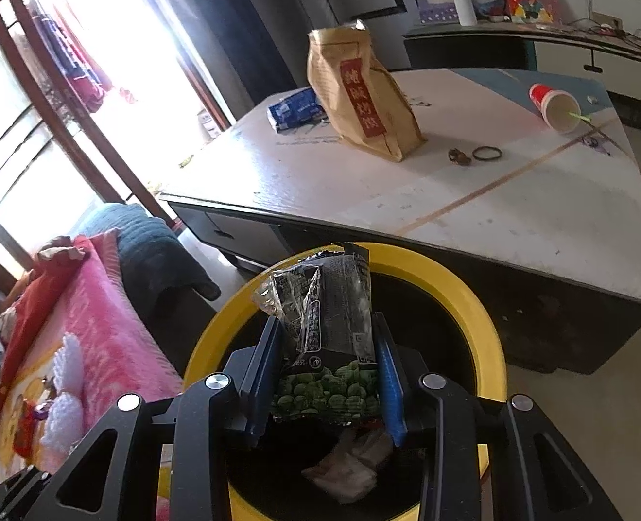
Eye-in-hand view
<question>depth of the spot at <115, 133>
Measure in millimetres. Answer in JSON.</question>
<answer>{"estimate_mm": 1753}</answer>
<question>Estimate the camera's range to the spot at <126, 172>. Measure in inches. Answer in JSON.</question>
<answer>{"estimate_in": 55.8}</answer>
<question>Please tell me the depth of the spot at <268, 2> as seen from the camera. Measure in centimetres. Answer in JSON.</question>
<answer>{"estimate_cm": 137.1}</answer>
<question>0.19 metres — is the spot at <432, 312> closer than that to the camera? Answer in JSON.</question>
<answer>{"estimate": false}</answer>
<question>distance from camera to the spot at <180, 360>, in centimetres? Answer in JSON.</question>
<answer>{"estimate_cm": 67.7}</answer>
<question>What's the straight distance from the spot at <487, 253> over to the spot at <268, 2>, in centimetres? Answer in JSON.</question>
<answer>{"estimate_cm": 203.1}</answer>
